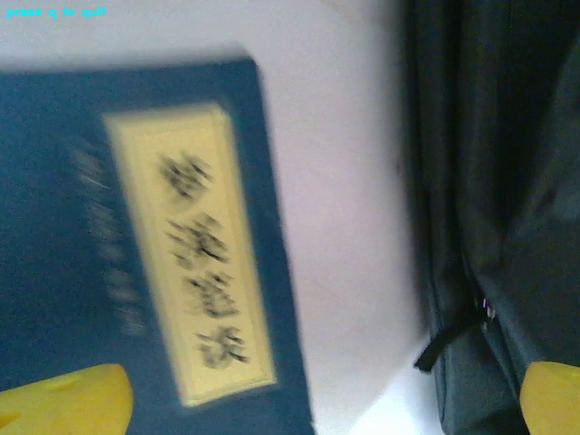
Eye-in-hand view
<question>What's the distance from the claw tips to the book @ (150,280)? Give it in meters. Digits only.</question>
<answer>0.062</answer>
